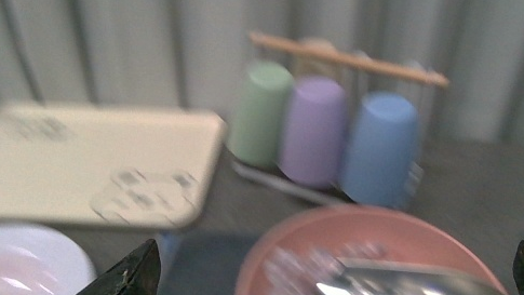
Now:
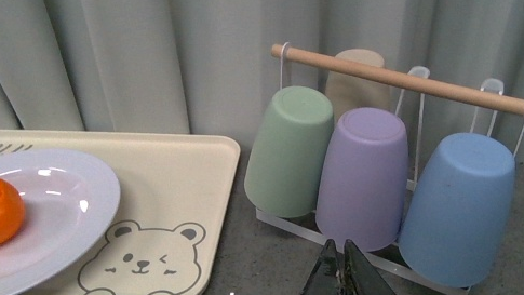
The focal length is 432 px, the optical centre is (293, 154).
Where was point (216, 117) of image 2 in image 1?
[205, 94]
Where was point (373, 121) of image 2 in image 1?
[320, 87]
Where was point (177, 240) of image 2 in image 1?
[173, 185]
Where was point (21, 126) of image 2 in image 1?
[40, 97]
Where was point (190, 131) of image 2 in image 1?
[184, 106]
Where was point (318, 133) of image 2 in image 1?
[282, 97]
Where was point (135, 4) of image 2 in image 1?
[143, 0]
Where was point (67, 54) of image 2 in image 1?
[83, 39]
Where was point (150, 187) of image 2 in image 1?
[151, 148]
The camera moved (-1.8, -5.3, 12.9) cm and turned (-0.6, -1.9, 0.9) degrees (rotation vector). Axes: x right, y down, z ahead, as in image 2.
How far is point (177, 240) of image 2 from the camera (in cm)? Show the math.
Same point in image 1: (173, 185)
Lens distortion: small
Corrected for the turn = (173, 185) rotated by (0.6, 1.9, -0.9) degrees = (189, 182)
Shift in y = 182 − 240 = -58 px
Pixels from centre = 182 − 154 = 28 px
Depth = (focal length × move down − pixels from centre × move ahead) ÷ shift = (432 × (-5.3) − 28 × 12.9) ÷ (-58) = (-2289.6 − 361.2) ÷ (-58) = -2650.8 ÷ (-58) = 45.7 cm
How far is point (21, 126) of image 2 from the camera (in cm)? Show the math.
Same point in image 1: (40, 97)
Lens distortion: small
Corrected for the turn = (40, 97) rotated by (0.6, 1.9, -0.9) degrees = (58, 97)
Shift in x = 58 − 21 = 37 px
Pixels from centre = 58 − 293 = -235 px
Depth = (focal length × move right − pixels from centre × move ahead) ÷ shift = (432 × (-1.8) − (-235) × 12.9) ÷ 37 = (-777.6 − (-3031.5)) ÷ 37 = 2253.9 ÷ 37 = 60.9 cm
